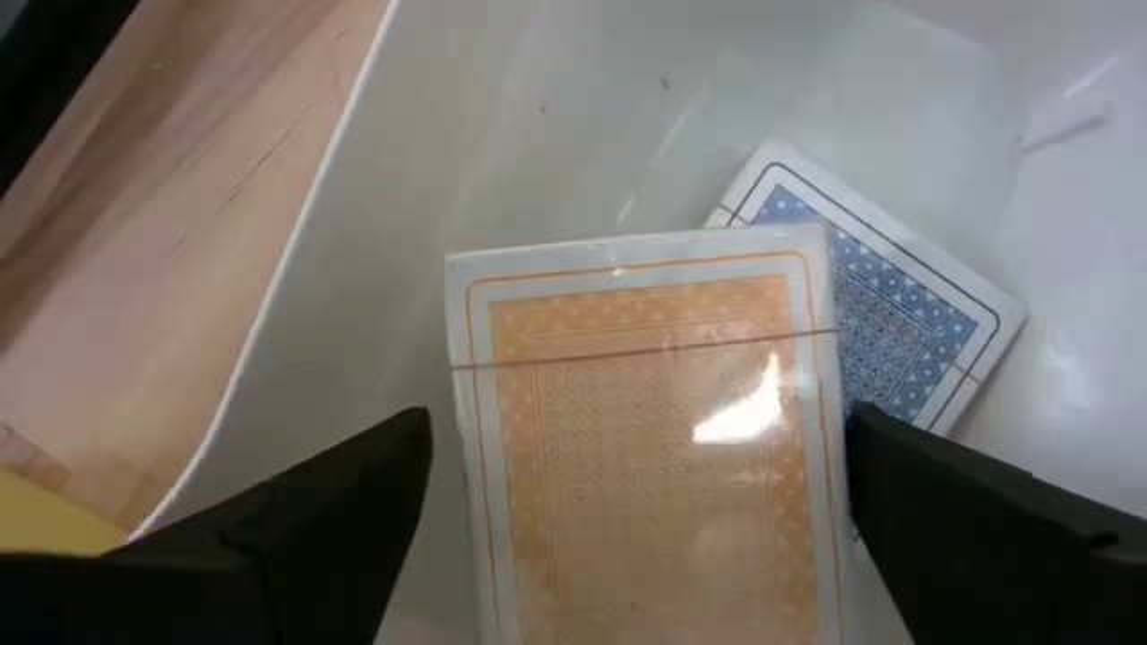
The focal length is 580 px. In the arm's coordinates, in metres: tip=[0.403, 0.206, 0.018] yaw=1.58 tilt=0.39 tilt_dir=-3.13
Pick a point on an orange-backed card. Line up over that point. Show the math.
Orange-backed card: at (647, 447)
Going straight down, the gripper lands at: (632, 429)
Error right in the image ≈ 0.002 m
Error up in the image ≈ -0.001 m
Image right, in the arm's axes = (cos(yaw), sin(yaw)) = (cos(1.58), sin(1.58)) = (-0.009, 1.000)
Image up, in the arm's axes = (-sin(yaw), cos(yaw)) = (-1.000, -0.009)
Move = error right × image right + error up × image up = 0.002 × (-0.009, 1.000) + (-0.001) × (-1.000, -0.009) = (0.001, 0.002) m
New position = tip + move = (0.403, 0.206) + (0.001, 0.002) = (0.404, 0.208) m
Distance to move = √(0.001² + 0.002²) = 0.002 m
Already lined up (within 0.02 m)? 0.002 < 0.02, so yes
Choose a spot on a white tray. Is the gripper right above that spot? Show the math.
White tray: at (413, 233)
Going straight down, the gripper lands at: (632, 429)
Error right in the image ≈ -0.048 m
Error up in the image ≈ 0.041 m
Image right, in the arm's axes = (cos(yaw), sin(yaw)) = (cos(1.58), sin(1.58)) = (-0.009, 1.000)
Image up, in the arm's axes = (-sin(yaw), cos(yaw)) = (-1.000, -0.009)
Move = error right × image right + error up × image up = -0.048 × (-0.009, 1.000) + 0.041 × (-1.000, -0.009) = (-0.041, -0.048) m
New position = tip + move = (0.403, 0.206) + (-0.041, -0.048) = (0.362, 0.158) m
Distance to move = √((-0.041)² + (-0.048)²) = 0.063 m
Lined up (within 0.02 m)? 0.063 ≥ 0.02, so no
